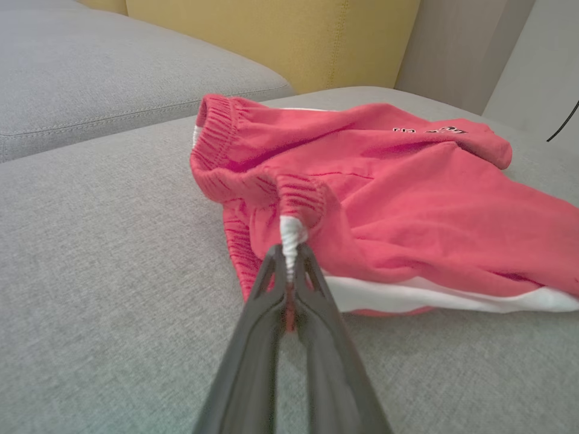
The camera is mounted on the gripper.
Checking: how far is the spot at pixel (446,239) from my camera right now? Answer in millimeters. ~166 millimeters
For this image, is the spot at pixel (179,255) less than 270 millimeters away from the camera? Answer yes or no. Yes
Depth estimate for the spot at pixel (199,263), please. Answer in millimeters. ~152 millimeters
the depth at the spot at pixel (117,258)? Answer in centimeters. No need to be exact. ~15 centimeters
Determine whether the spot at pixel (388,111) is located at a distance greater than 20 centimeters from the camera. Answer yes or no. Yes
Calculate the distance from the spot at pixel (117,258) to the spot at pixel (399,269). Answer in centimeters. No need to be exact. ~14 centimeters
